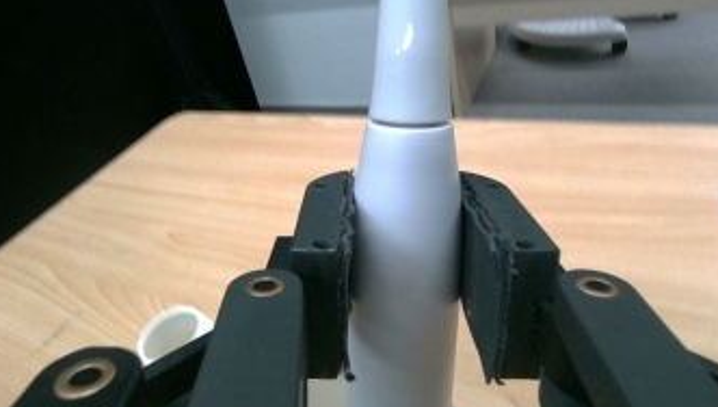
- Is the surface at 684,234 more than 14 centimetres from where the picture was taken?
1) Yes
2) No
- 1)
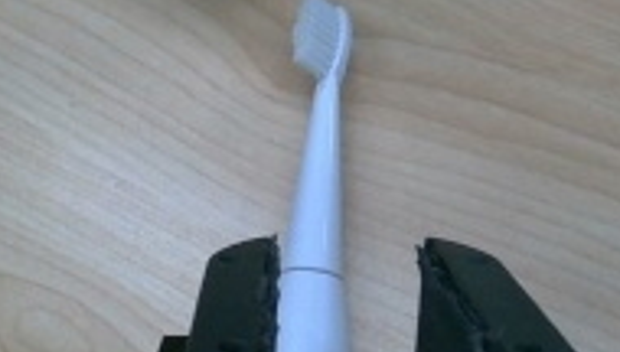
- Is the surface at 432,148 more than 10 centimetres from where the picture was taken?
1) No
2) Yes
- 2)
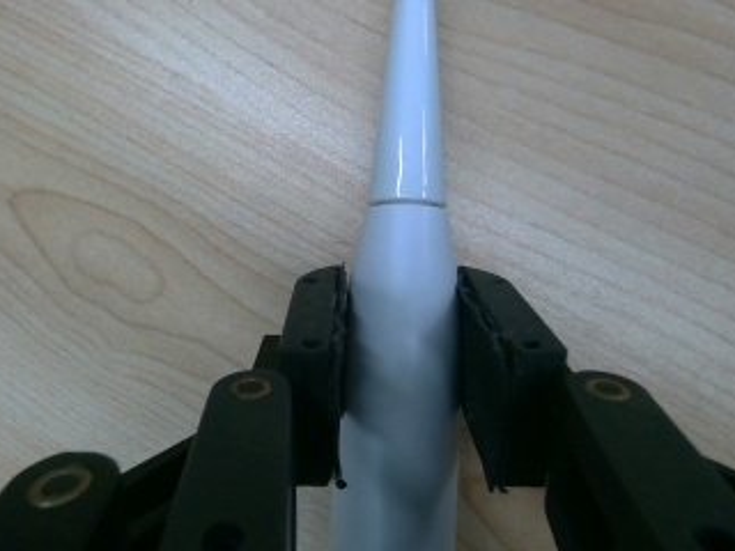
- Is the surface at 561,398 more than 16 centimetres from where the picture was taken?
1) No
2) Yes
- 1)
